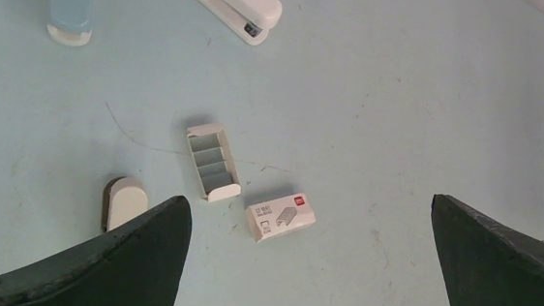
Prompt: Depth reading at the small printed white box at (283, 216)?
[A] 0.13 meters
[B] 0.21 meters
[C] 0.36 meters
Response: C

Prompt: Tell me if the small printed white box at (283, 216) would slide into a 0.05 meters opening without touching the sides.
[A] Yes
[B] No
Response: A

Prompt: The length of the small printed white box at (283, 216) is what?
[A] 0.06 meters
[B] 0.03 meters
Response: A

